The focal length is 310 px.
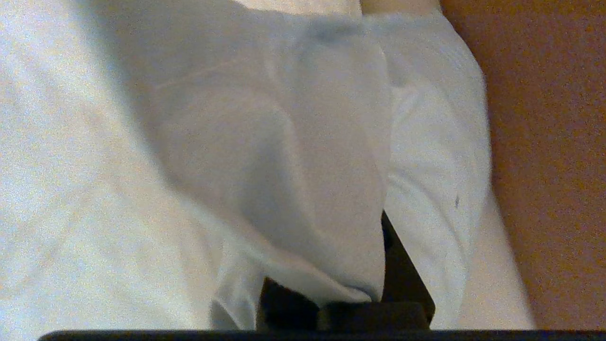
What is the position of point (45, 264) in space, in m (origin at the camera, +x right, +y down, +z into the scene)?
(-0.204, 0.073, 0.237)

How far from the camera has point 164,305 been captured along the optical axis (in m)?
0.278

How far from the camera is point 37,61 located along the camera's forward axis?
0.269m

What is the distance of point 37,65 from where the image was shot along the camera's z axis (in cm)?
26.9

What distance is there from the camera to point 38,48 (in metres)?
0.272

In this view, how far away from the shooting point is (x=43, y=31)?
275mm

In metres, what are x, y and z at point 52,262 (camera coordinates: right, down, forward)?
(-0.201, 0.072, 0.240)

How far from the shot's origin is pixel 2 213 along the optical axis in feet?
0.756

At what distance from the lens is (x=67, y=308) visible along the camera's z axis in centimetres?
23.8

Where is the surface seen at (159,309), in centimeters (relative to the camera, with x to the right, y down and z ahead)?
(-13.2, 12.6, 27.5)

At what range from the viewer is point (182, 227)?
30.1 cm

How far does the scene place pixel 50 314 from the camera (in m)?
0.231
